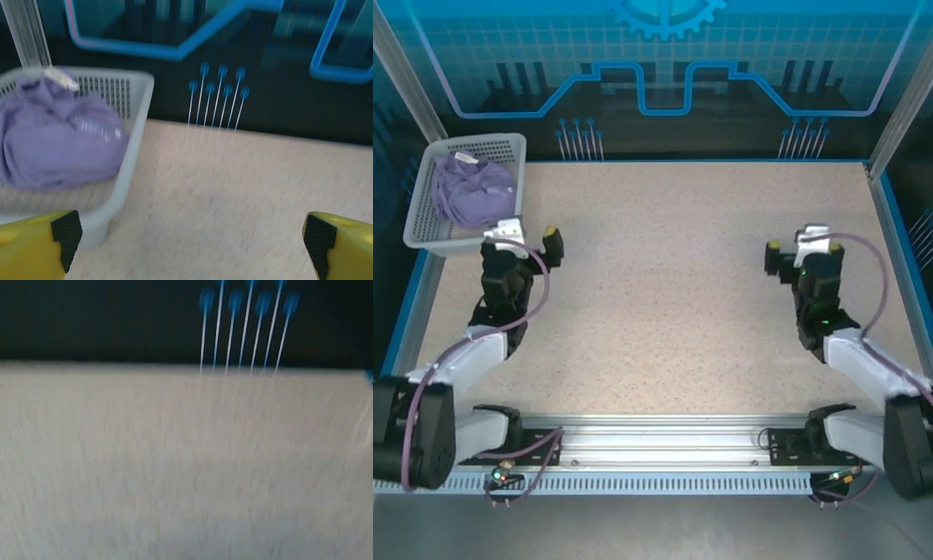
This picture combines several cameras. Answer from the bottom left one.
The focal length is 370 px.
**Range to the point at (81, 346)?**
50.2 cm

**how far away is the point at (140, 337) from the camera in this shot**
49.9 cm

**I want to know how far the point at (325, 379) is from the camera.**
50.3 cm

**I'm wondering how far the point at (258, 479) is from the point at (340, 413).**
16.4 cm

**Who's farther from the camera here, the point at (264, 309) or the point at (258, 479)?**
the point at (264, 309)

